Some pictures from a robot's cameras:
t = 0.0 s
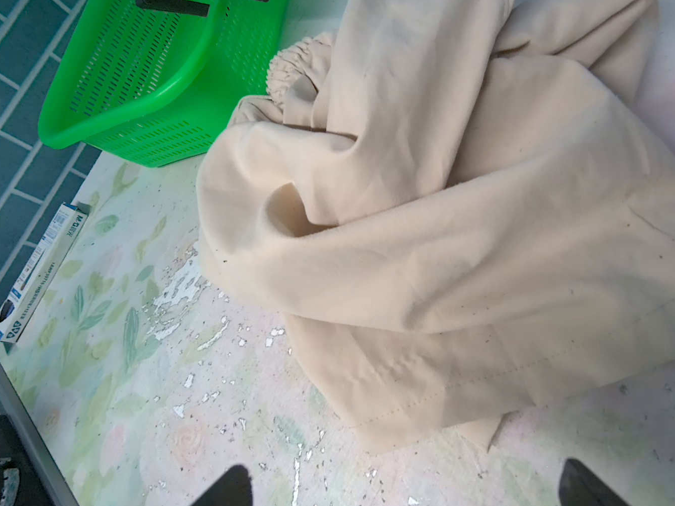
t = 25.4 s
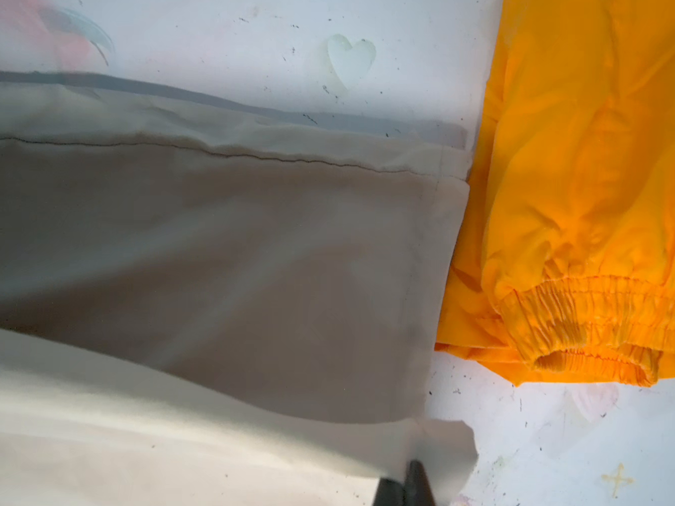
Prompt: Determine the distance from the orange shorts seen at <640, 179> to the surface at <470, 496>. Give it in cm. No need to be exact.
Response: Approx. 24cm

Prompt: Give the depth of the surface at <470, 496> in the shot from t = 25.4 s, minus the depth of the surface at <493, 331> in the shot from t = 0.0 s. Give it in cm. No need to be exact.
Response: 5cm

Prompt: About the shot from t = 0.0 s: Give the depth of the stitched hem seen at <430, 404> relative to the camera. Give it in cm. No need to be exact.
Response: Approx. 19cm

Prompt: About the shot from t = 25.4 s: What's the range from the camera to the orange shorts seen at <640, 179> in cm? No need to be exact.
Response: Approx. 17cm

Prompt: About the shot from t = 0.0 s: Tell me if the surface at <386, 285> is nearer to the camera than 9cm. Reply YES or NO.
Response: NO

